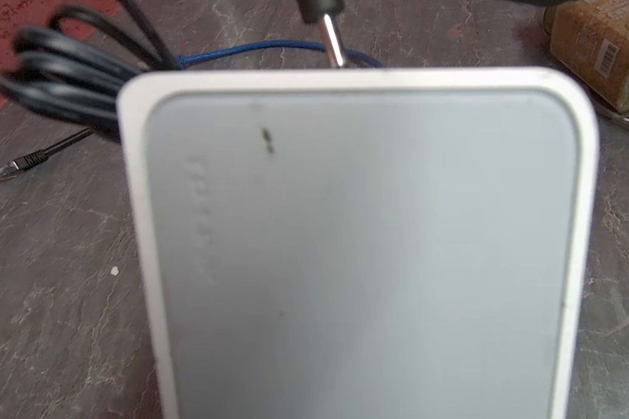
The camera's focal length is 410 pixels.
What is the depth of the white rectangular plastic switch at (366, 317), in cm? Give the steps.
Real span ~ 6.9 cm
Opposite edges: (149, 320), (579, 315)
Span in pixels = sqrt((579 - 149)**2 + (320 - 315)**2) = 430 px
Depth = focal length * real span / span in pixels = 410 * 6.9 / 430 = 6.6 cm
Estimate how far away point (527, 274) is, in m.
0.06
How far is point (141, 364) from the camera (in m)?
0.24
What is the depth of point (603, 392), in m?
0.19
